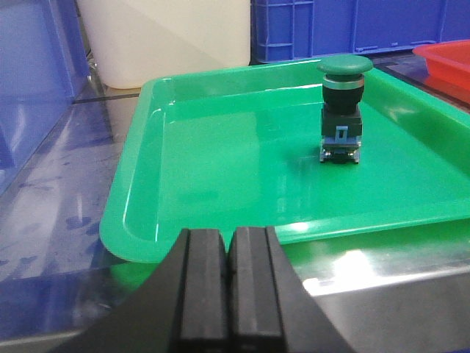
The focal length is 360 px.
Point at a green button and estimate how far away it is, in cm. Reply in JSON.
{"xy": [346, 64], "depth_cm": 25.4}
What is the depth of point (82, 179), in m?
0.304
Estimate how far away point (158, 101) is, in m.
0.419
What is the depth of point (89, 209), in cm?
26.4
